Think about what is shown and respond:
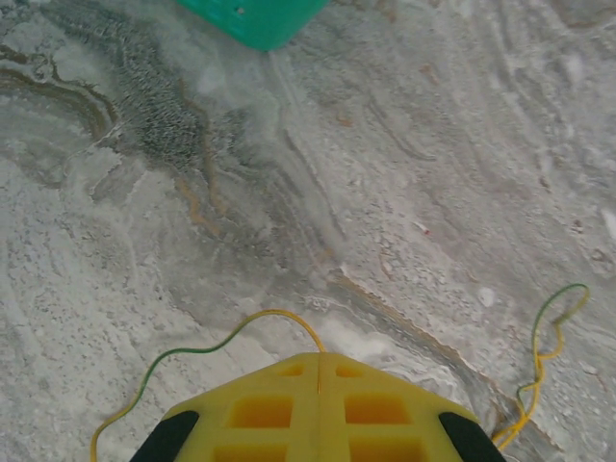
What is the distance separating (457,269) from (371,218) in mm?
56

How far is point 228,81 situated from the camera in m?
0.174

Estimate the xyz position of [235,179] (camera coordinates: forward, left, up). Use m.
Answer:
(0.169, 0.035, 0.023)

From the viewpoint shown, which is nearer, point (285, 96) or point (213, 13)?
point (213, 13)

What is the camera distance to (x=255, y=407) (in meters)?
0.072

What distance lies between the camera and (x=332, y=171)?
184 mm

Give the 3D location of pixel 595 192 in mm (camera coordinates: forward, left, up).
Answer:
(239, -181, 25)

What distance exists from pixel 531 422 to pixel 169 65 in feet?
0.837

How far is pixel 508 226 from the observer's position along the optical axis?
0.214 meters

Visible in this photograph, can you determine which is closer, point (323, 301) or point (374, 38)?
point (323, 301)

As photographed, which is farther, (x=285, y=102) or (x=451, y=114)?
(x=451, y=114)

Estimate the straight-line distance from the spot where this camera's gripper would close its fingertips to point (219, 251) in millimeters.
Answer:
85

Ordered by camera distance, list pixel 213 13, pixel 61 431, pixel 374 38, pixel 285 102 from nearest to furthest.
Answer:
pixel 61 431
pixel 213 13
pixel 285 102
pixel 374 38

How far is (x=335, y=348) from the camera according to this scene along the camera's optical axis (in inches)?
6.81

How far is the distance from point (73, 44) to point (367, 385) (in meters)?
0.174

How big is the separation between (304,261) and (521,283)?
128mm

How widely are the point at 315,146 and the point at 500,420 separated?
0.559 ft

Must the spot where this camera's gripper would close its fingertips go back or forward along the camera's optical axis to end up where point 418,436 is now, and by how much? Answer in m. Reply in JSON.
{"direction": "back", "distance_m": 0.036}

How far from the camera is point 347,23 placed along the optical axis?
0.198 meters

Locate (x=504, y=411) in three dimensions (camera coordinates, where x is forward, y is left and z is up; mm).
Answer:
(197, -101, -95)

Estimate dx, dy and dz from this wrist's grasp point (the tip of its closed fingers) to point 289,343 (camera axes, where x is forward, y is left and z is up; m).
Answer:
(0.074, 0.012, -0.014)

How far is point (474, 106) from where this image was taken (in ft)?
0.713

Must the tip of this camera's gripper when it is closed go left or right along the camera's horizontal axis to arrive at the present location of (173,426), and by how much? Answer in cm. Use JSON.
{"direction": "left", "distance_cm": 2.3}

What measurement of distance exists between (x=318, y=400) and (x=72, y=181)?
0.445ft

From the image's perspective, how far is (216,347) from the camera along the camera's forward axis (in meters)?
0.157

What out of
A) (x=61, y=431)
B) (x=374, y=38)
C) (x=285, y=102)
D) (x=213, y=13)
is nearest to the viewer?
(x=61, y=431)

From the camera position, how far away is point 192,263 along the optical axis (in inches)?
6.24
